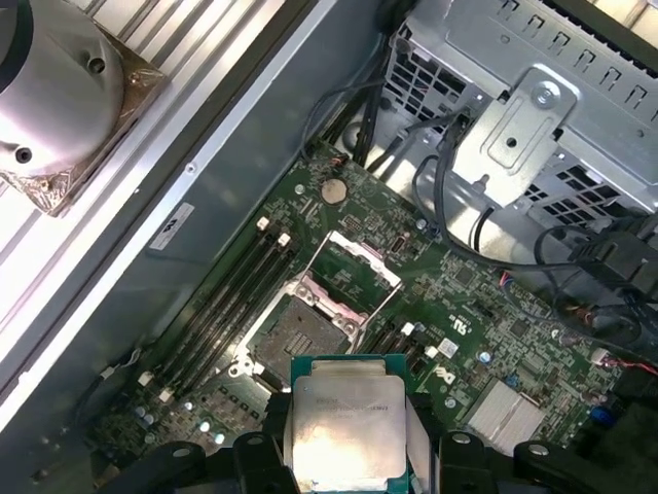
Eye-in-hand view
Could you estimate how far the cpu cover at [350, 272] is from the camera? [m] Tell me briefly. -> Seen from the camera, the cpu cover at [350, 272] lies at a depth of 0.323m.
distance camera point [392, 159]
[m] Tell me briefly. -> The z-distance from the camera to point [392, 159] is 0.344m.
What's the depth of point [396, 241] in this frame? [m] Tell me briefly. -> Seen from the camera, point [396, 241] lies at a depth of 0.311m.
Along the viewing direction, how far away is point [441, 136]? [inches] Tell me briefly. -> In camera coordinates, point [441, 136] has a depth of 13.2in.
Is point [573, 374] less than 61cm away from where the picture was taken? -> yes
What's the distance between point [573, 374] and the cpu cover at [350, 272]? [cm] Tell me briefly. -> A straight line from point [573, 374] to the cpu cover at [350, 272] would be 19.1cm long.
